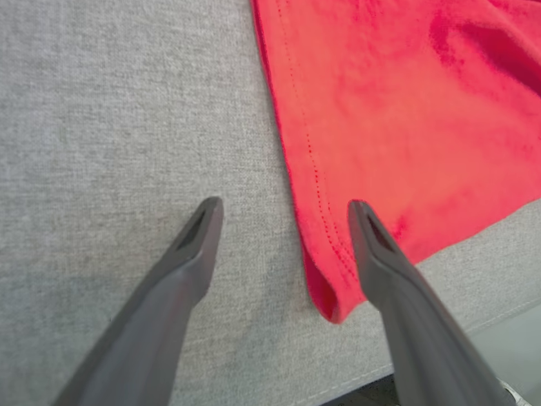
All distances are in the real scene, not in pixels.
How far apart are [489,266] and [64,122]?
0.761 feet

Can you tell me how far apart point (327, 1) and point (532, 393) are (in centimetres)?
103.2

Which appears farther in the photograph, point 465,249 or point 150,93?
point 465,249

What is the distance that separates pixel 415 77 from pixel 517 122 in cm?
8.6

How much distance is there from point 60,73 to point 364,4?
5.09 inches

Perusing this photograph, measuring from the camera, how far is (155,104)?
0.11 m

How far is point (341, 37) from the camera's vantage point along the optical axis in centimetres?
14.0

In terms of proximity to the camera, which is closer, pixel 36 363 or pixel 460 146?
pixel 36 363

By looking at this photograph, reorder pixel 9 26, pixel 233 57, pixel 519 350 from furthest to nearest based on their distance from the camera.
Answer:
pixel 519 350
pixel 233 57
pixel 9 26

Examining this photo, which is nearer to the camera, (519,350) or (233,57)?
(233,57)

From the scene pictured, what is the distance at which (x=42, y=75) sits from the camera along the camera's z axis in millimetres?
92

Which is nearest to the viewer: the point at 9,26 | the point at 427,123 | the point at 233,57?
the point at 9,26

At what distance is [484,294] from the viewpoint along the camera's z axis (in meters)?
0.19

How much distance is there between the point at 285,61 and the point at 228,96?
0.097 ft

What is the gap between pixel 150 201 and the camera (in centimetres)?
10.5

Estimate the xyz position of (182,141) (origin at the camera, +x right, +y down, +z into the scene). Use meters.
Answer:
(-0.031, -0.021, 0.110)

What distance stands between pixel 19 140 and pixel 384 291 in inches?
4.28

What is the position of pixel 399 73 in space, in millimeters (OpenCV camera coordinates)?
(64, -65, 153)

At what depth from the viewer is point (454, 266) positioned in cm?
17.7

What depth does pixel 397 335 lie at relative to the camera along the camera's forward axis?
0.232ft

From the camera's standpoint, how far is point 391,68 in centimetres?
15.1

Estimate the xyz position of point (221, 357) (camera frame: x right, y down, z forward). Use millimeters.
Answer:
(-18, 57, 118)

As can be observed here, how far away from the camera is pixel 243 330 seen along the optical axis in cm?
12.1
